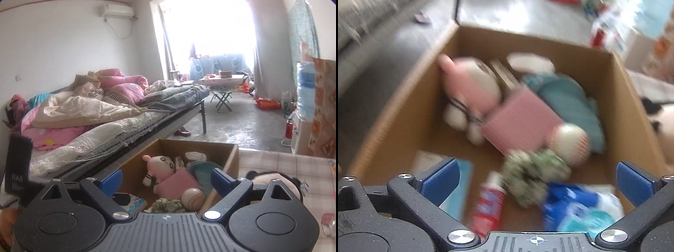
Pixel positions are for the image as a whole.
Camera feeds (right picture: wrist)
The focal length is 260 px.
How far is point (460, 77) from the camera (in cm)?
34.8
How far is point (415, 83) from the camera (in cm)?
26.8
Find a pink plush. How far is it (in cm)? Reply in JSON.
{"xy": [472, 88], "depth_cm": 35.3}
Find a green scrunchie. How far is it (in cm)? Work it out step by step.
Position in the image: (533, 170)
Endpoints: (510, 194), (553, 151)
Size in the image = √((553 - 510)² + (194 - 151)²) = 61 px
Real size ≈ 7.4 cm
Distance = focal length × real size / size in the image = 260 × 7.4 / 61 = 31.5 cm
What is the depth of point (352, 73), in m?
0.59
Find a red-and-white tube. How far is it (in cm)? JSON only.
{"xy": [487, 201], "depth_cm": 27.3}
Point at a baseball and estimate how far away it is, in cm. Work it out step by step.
Position in the image: (573, 143)
Endpoints: (554, 129), (587, 157)
Size in the image = √((587 - 554)² + (157 - 129)²) = 43 px
Real size ≈ 6.0 cm
Distance = focal length × real size / size in the image = 260 × 6.0 / 43 = 36.3 cm
